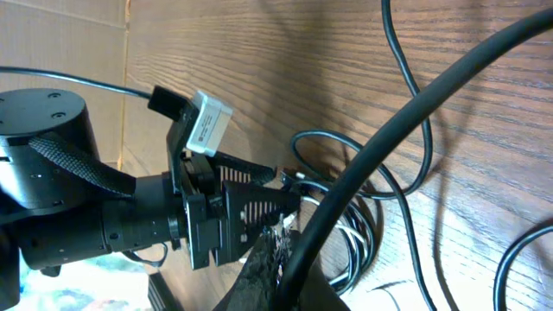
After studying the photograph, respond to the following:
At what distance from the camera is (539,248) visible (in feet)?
0.479

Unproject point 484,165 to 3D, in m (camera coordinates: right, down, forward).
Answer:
(0.123, 0.007, 0.163)

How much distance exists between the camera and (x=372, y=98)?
8.45 inches

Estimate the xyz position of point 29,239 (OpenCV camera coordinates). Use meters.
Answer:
(-0.158, 0.055, 0.180)

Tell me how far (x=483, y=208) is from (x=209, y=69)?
0.363 m

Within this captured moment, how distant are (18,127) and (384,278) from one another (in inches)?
9.98

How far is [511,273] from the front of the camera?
155 millimetres

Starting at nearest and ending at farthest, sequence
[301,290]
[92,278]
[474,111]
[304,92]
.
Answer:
1. [301,290]
2. [474,111]
3. [304,92]
4. [92,278]

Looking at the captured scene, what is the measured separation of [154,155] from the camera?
610 mm

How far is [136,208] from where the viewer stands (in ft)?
0.669

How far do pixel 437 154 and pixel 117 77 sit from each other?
820 millimetres

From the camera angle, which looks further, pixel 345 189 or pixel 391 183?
pixel 391 183

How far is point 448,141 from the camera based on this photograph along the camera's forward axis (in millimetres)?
176

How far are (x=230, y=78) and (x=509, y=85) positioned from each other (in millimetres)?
291

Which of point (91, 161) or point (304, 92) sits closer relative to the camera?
point (91, 161)

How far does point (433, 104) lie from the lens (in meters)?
0.074

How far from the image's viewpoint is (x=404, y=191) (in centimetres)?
19.7
